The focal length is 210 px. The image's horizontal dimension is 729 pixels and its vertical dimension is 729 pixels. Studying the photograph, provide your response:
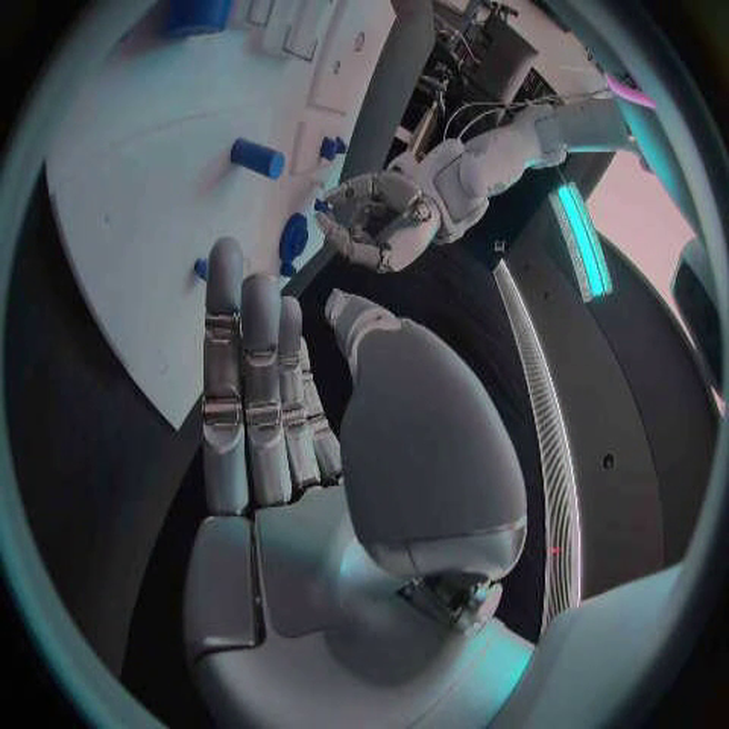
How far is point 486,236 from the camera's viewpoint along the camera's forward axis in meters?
2.627

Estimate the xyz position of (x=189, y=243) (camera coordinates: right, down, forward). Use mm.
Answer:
(-117, -66, 102)

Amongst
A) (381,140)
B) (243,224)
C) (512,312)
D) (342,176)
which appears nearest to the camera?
(243,224)

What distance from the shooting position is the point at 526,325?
1.991 metres

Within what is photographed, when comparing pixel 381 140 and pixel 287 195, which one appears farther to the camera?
pixel 381 140

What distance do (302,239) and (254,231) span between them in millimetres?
111

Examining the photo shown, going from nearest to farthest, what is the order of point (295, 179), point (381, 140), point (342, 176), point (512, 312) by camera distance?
point (295, 179)
point (342, 176)
point (381, 140)
point (512, 312)

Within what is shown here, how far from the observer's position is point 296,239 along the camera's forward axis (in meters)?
0.265

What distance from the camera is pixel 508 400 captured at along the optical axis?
1.457 metres

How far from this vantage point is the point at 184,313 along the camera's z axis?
12.9cm

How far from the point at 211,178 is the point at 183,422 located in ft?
0.759

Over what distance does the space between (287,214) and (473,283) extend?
2605 millimetres

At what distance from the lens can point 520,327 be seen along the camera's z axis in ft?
6.839

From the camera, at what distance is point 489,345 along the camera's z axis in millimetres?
1730

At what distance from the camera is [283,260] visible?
0.269m

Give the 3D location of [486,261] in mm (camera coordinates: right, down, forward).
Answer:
(2106, -1348, 2816)

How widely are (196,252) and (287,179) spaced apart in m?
0.132

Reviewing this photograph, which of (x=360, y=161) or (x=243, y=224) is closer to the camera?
(x=243, y=224)

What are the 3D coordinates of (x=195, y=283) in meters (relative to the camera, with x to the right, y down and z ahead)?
(-0.130, -0.052, 0.127)

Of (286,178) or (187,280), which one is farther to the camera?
(286,178)

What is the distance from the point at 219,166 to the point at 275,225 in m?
0.125

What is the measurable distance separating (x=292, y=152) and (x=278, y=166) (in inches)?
4.12

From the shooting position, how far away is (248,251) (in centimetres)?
18.5
